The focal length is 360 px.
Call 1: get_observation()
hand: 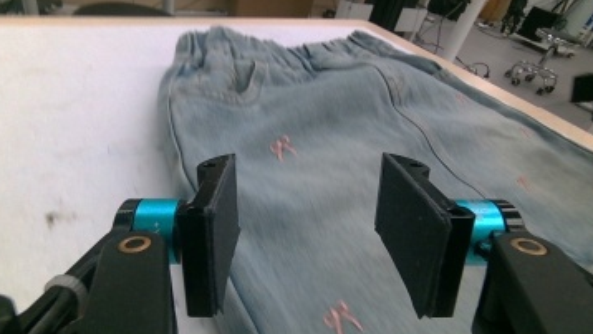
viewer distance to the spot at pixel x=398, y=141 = 28.1 cm
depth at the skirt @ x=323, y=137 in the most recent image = 26.2 cm
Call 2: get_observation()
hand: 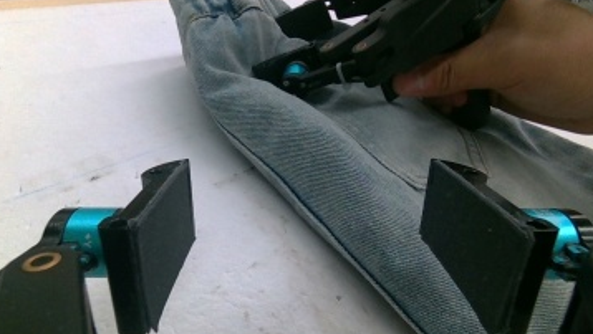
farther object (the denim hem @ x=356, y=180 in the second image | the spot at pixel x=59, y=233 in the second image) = the denim hem @ x=356, y=180 in the second image
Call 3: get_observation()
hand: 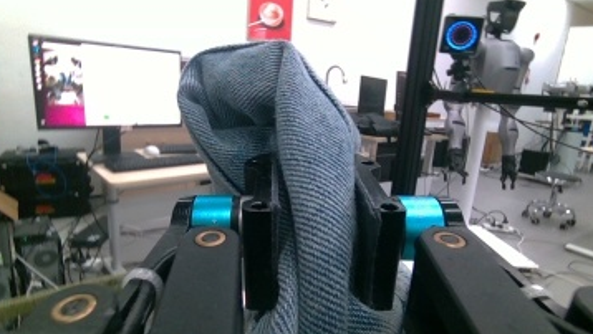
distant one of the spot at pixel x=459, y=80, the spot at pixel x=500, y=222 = the spot at pixel x=500, y=222
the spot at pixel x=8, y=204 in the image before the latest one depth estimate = 14.2 cm
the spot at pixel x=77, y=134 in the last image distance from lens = 270.3 cm
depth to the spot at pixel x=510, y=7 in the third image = 222.5 cm
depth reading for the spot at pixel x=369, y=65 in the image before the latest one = 17.4 cm
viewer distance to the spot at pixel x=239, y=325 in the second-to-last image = 12.7 cm
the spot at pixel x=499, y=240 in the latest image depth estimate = 253.8 cm
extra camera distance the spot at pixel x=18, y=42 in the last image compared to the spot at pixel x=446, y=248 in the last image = 233.3 cm
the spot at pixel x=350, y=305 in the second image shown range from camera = 14.4 cm
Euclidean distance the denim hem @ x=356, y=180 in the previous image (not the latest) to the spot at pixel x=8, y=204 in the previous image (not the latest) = 14.8 cm
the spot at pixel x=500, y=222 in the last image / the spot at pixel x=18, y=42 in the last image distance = 382.3 cm
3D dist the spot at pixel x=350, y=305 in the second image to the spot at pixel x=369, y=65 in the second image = 10.9 cm
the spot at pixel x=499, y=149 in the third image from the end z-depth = 31.9 cm
